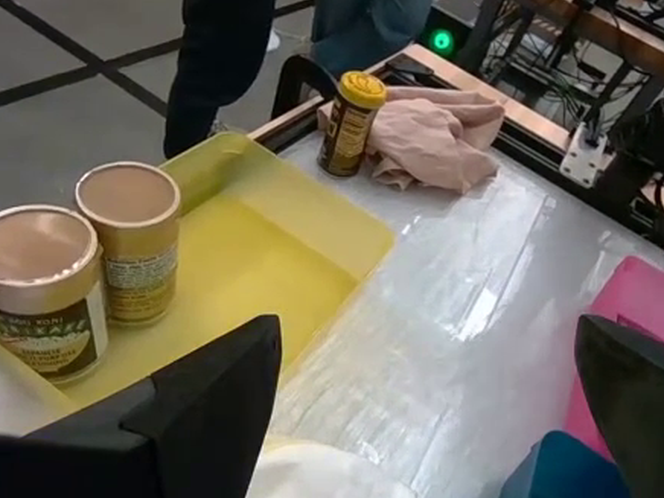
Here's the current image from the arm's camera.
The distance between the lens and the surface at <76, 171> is 1.62 metres.
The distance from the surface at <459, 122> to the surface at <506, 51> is 2.28 metres.
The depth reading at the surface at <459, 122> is 0.58 metres.
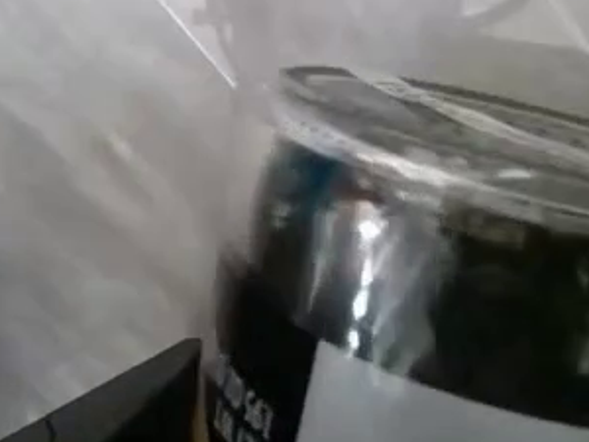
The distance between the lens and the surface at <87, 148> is 0.10 metres.
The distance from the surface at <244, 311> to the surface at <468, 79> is 0.06 metres.
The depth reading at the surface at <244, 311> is 0.07 metres.
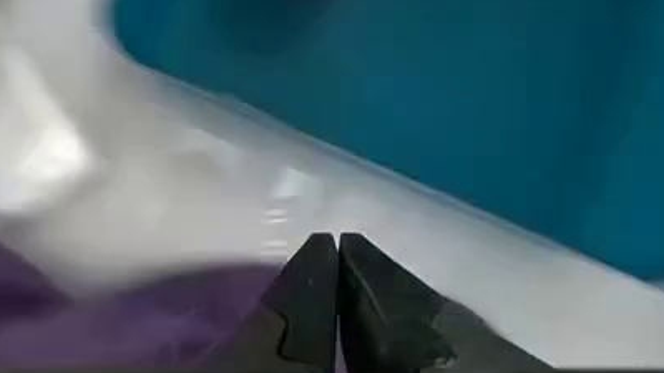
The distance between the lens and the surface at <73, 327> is 0.20 metres.
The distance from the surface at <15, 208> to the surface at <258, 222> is 0.10 metres.
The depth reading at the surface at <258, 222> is 0.25 metres.
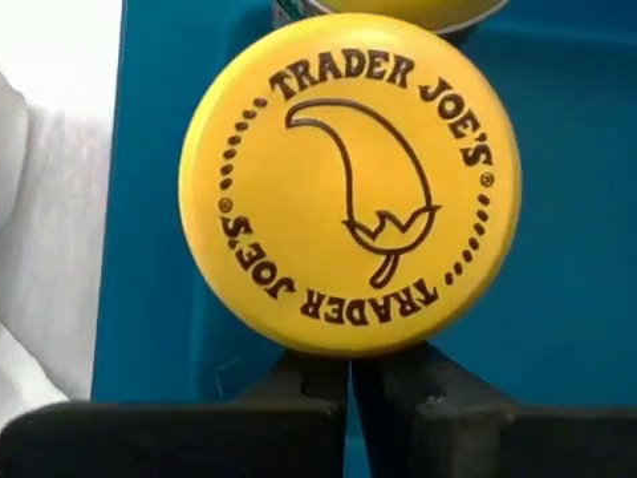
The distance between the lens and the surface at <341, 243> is 0.07 metres.
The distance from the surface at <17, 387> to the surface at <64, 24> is 0.14 metres.
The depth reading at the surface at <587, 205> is 0.18 metres.
